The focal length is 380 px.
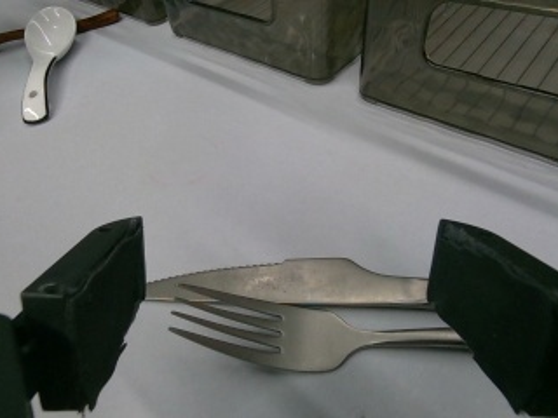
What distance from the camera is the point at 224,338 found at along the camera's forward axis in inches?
5.43

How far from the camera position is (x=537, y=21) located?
0.255 m

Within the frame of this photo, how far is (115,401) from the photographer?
0.126 m

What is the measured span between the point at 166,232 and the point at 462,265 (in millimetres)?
127

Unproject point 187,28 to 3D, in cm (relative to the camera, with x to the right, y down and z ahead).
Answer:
(-6.9, -13.6, 27.9)

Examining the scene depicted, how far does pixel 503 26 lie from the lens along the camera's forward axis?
25.5cm

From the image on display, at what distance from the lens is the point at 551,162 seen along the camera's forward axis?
179 millimetres

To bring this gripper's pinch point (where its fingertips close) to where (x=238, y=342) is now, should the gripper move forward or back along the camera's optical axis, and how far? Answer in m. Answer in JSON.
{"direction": "forward", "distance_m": 0.024}

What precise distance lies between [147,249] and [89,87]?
159 millimetres

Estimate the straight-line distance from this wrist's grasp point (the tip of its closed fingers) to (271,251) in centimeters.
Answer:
4.9

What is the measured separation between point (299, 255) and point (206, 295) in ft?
0.135

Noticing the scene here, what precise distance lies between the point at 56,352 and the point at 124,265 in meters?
0.022

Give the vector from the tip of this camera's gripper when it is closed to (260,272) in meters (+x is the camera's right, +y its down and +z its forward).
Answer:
(-0.007, 0.019, 0.041)

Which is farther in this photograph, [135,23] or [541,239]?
[135,23]

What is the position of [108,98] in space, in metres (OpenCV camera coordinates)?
(-0.115, -0.075, 0.248)

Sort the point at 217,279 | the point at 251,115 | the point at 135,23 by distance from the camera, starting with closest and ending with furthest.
the point at 217,279 < the point at 251,115 < the point at 135,23

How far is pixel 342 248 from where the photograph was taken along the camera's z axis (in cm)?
15.9

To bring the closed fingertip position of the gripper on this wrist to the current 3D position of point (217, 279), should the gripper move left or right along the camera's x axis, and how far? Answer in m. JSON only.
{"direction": "left", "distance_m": 0.025}

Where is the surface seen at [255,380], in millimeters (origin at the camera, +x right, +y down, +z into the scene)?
(-8, 58, 128)

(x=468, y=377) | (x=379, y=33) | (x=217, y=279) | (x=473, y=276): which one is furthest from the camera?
(x=379, y=33)

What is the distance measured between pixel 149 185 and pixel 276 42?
0.117 m

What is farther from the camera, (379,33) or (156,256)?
(379,33)

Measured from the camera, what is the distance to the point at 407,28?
180 millimetres

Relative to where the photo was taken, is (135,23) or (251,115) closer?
(251,115)

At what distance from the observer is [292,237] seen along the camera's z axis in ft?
0.539

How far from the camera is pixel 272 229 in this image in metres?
0.168

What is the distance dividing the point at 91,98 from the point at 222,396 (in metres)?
0.217
